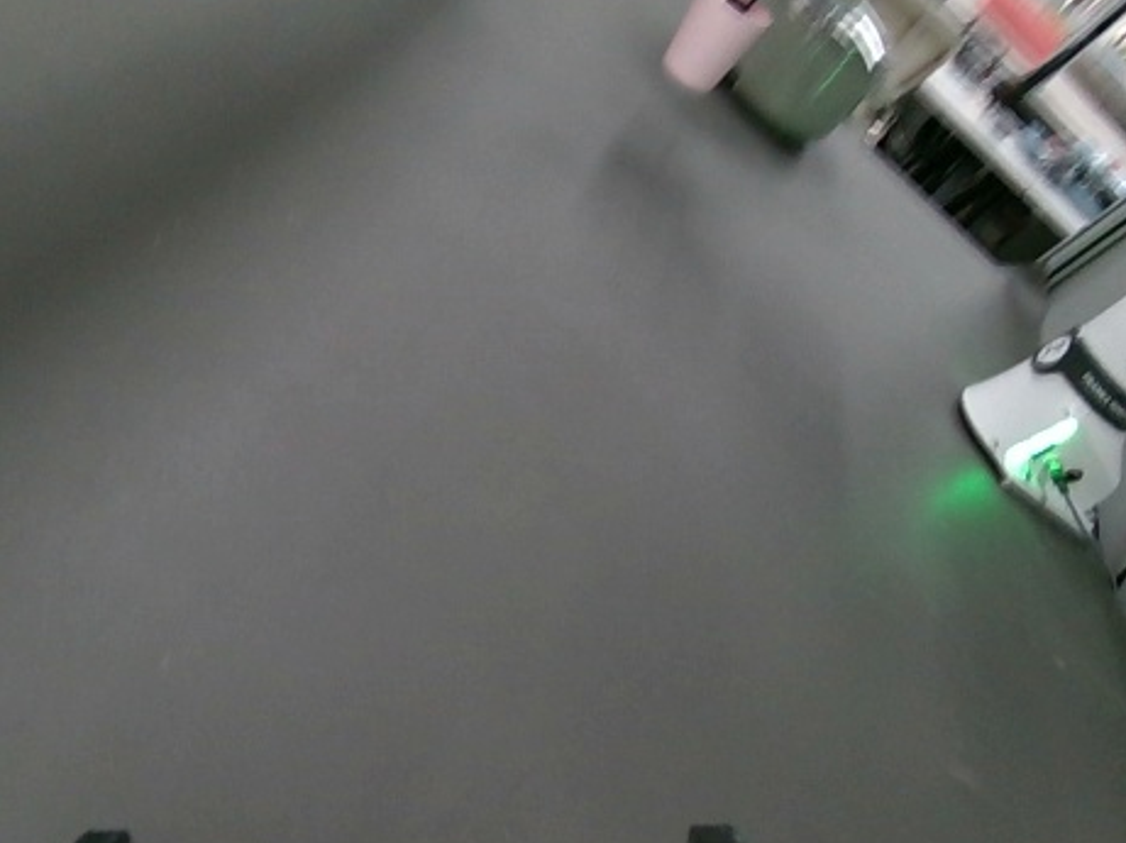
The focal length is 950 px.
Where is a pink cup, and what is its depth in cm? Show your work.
Location: (714, 32)
Edge pixels: (687, 14), (736, 57)
Apparent span = √((736 − 687)² + (57 − 14)²) = 65 px
Actual span ≈ 7.8 cm
Distance = focal length × actual span ÷ apparent span = 950 × 7.8 ÷ 65 = 114.0 cm
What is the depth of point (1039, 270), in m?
1.560
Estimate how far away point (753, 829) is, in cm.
53.7
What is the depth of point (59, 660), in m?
0.368
